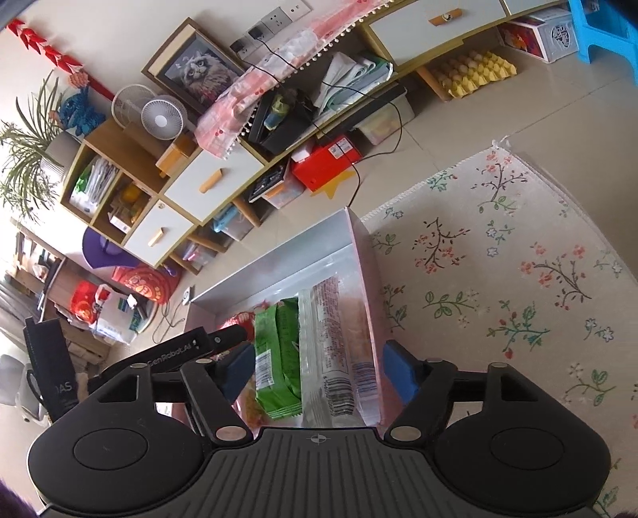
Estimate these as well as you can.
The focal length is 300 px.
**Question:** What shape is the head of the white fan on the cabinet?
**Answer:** Round

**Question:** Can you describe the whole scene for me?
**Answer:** A black gripper is held over an open box of packaged items, next to a table covered with a floral cloth. Behind it, a long wood and white cabinet runs along the wall, with a fan, a framed picture and a potted plant on or beside it. Boxes, tubs and other household things are stored under the cabinet and around the tiled floor.

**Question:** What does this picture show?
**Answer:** It shows a black gripper above a box of packets in a cluttered room with a long cabinet and a flower-patterned tablecloth.

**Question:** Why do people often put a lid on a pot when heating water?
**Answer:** The lid keeps heat in, so the water boils sooner.

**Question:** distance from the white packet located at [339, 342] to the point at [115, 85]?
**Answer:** Close to 135.0cm.

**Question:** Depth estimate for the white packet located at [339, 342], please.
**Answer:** About 19.7cm.

